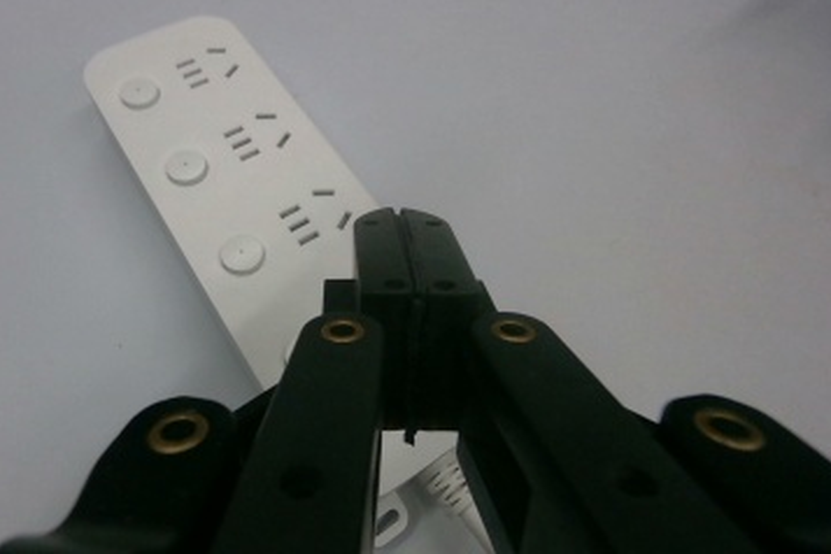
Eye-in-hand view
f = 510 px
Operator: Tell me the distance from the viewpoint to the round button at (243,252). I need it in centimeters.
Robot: 17.0
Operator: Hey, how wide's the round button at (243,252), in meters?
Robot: 0.014
